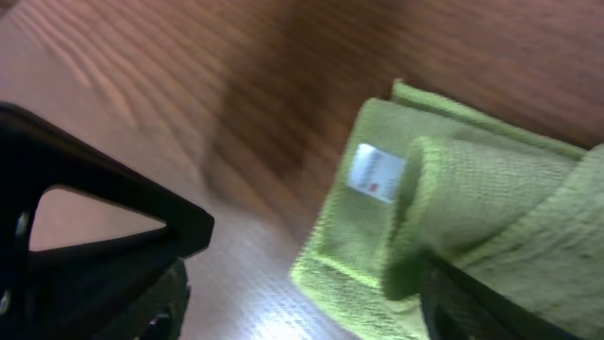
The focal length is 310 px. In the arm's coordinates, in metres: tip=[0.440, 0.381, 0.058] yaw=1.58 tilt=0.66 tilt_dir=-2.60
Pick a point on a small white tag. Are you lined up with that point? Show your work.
Small white tag: at (378, 168)
Where the gripper would land if lowered vertically: (337, 257)
Offset right in the picture ≈ 0.018 m
Offset up in the picture ≈ 0.040 m
Picture right, in the arm's axes = (cos(yaw), sin(yaw)) = (cos(1.58), sin(1.58)) = (-0.009, 1.000)
Picture up, in the arm's axes = (-sin(yaw), cos(yaw)) = (-1.000, -0.009)
Move = offset right × picture right + offset up × picture up = 0.018 × (-0.009, 1.000) + 0.040 × (-1.000, -0.009) = (-0.040, 0.018) m
New position = tip + move = (0.440, 0.381) + (-0.040, 0.018) = (0.400, 0.399) m
Distance to move = √((-0.040)² + 0.018²) = 0.044 m
Lined up (within 0.02 m)? 0.044 ≥ 0.02, so no
